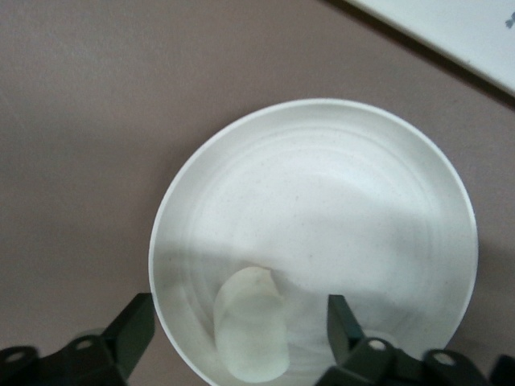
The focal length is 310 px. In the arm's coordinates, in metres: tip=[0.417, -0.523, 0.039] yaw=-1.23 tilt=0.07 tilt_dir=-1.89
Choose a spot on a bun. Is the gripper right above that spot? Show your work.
Bun: pixel (250, 334)
Where the gripper would land: (240, 296)
Offset right in the image ≈ 0.005 m
Offset up in the image ≈ -0.018 m
Image right, in the arm's axes = (cos(yaw), sin(yaw)) = (cos(-1.23), sin(-1.23)) = (0.334, -0.942)
Image up, in the arm's axes = (-sin(yaw), cos(yaw)) = (0.942, 0.334)
Move = offset right × image right + offset up × image up = 0.005 × (0.334, -0.942) + (-0.018) × (0.942, 0.334) = (-0.015, -0.011) m
Goal = tip + move = (0.417, -0.523) + (-0.015, -0.011) = (0.402, -0.534) m
Length of the move = √((-0.015)² + (-0.011)²) = 0.019 m
Lined up (within 0.02 m)? 0.019 < 0.02, so yes
